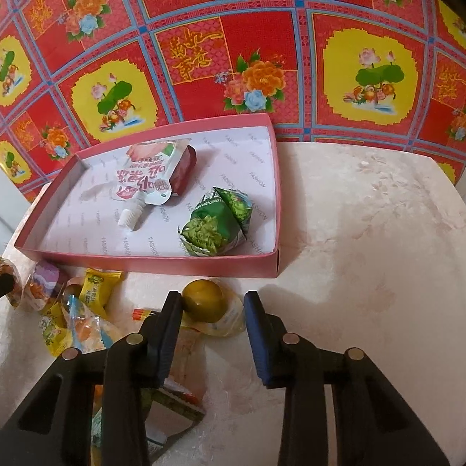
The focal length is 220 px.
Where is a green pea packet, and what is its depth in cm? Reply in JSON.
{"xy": [218, 224], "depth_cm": 12.6}
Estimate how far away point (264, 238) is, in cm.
15.3
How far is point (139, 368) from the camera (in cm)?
6.5
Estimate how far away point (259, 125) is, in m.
0.209
